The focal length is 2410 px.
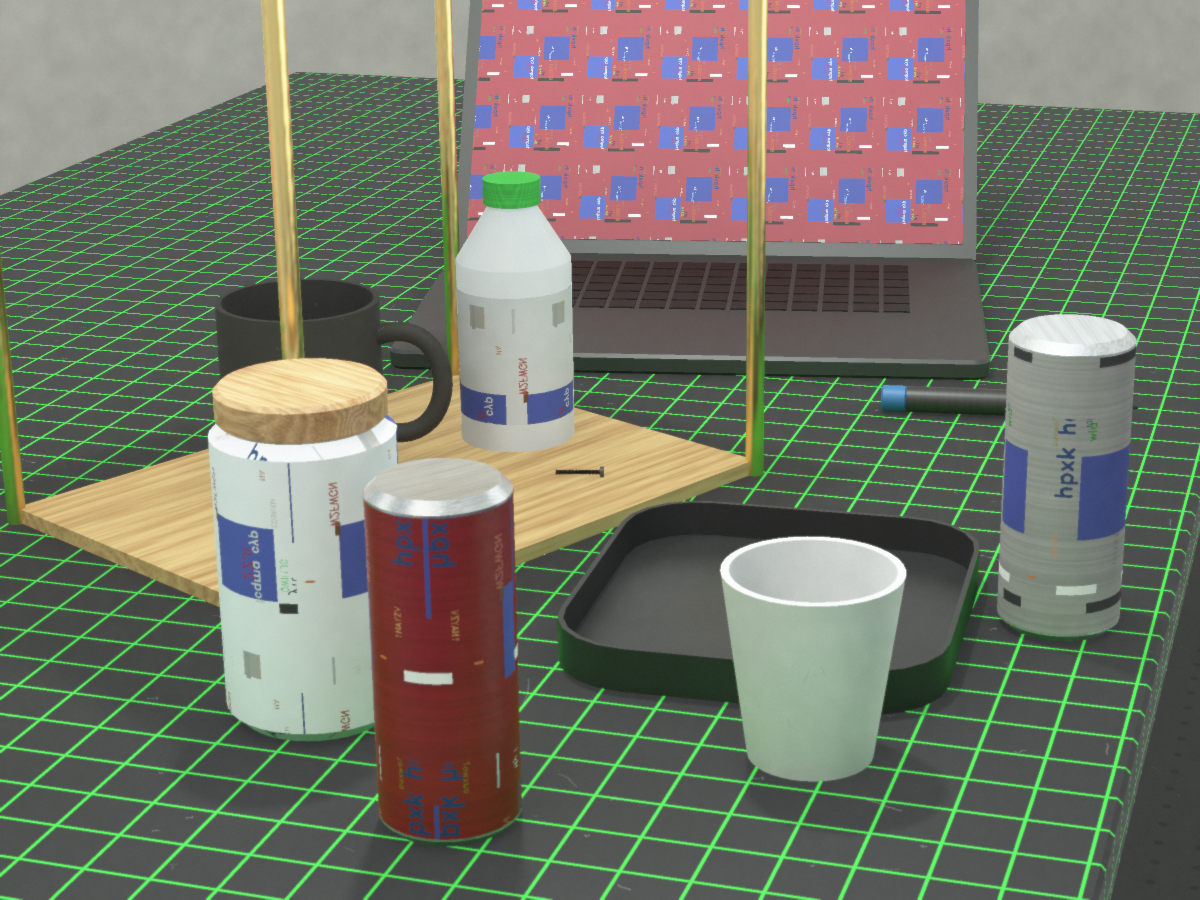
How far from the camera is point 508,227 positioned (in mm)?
1239

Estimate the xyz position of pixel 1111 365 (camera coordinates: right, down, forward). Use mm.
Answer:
(212, -35, 1001)

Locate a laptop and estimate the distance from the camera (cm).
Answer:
(676, 180), 164.6 cm

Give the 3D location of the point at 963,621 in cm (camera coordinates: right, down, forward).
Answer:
(15.7, 7.4, 104.2)

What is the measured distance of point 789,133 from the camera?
164.7cm

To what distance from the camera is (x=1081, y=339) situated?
100.5 centimetres

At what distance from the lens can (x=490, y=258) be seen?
4.060ft

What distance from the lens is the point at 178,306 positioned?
157.1cm

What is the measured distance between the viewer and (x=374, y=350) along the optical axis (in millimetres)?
1210

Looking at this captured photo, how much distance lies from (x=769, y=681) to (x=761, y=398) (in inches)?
13.64

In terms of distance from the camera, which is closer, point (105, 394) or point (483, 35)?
point (105, 394)

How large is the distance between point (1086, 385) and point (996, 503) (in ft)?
0.693

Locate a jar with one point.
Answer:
(297,541)

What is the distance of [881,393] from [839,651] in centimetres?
46.0

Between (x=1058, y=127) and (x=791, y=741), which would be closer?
(x=791, y=741)

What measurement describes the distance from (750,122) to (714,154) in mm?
462

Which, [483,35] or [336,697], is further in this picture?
[483,35]

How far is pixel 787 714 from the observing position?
0.910 m

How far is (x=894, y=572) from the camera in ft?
3.031
